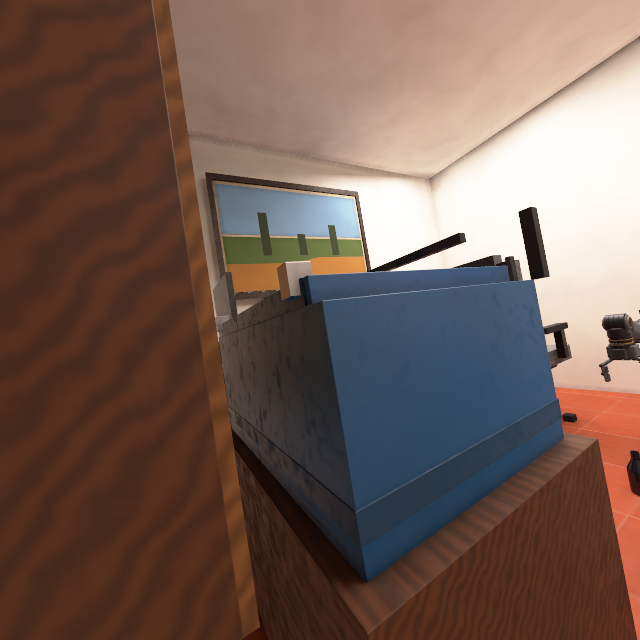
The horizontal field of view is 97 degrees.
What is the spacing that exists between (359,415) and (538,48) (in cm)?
301.6

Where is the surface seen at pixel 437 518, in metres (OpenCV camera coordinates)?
(0.194, 0.328, 0.462)

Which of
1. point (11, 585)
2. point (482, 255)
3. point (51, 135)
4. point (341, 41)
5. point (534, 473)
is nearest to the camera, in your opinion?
point (11, 585)

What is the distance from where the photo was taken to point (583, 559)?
1.875 ft

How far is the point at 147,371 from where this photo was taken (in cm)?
17.1

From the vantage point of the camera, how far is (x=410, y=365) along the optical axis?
0.471m

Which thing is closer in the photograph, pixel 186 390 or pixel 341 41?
pixel 186 390

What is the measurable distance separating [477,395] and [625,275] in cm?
276.6

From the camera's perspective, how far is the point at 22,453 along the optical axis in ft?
0.464

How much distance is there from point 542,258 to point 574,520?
57.7 centimetres

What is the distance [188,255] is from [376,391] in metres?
0.337

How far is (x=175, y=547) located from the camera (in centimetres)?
16.8

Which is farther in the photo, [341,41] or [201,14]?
[341,41]

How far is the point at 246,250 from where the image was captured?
232.7 centimetres

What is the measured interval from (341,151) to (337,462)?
3.061 meters

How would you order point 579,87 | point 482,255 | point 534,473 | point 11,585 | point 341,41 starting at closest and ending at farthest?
point 11,585 < point 534,473 < point 341,41 < point 579,87 < point 482,255

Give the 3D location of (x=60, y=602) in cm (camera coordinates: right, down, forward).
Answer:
(-13.2, 14.3, 14.2)

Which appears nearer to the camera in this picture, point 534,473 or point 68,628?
point 68,628

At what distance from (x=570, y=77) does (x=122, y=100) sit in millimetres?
3593

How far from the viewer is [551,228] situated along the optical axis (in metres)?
2.611

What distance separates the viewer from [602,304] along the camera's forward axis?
237.1 cm

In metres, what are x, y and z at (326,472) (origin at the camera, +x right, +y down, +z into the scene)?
(0.011, 0.249, 0.457)

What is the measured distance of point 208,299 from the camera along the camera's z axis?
0.192m
